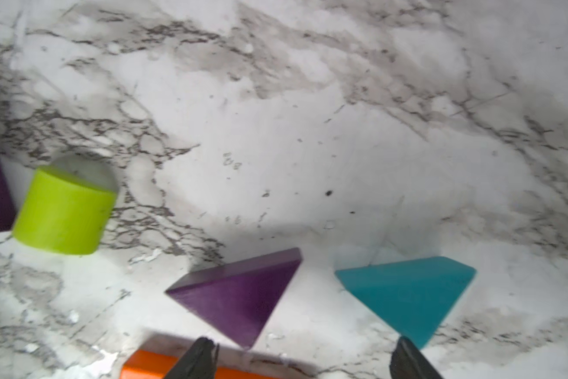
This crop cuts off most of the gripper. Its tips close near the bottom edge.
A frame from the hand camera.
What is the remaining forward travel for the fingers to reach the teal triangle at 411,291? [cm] 3.1
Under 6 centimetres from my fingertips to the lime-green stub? No.
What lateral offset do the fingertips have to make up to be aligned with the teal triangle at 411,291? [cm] 4.3 to the right
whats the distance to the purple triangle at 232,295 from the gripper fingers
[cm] 4.6
